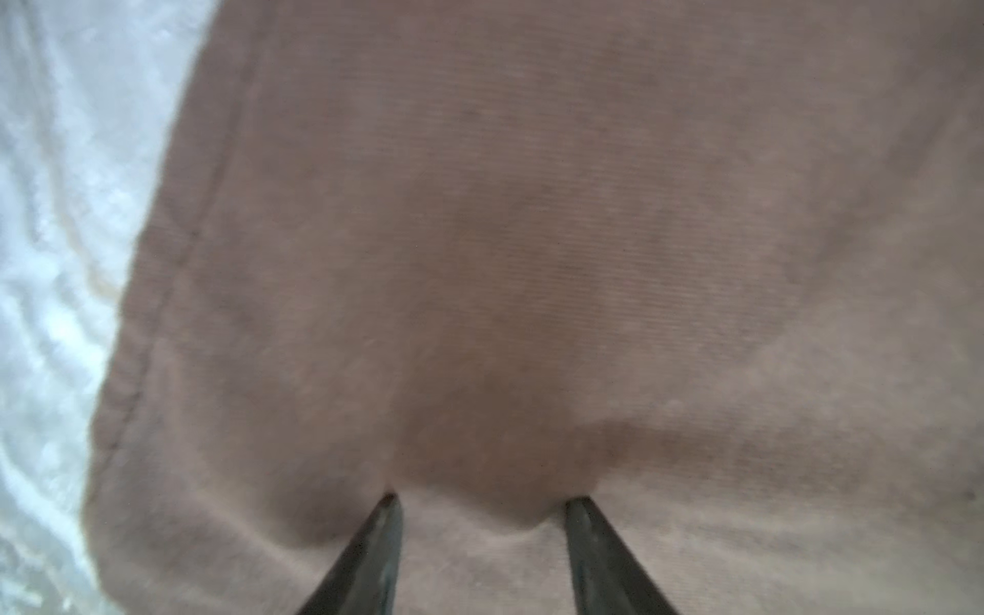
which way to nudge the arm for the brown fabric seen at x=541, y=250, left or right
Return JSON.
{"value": "right"}

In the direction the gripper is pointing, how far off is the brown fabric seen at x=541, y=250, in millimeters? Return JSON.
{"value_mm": 19}

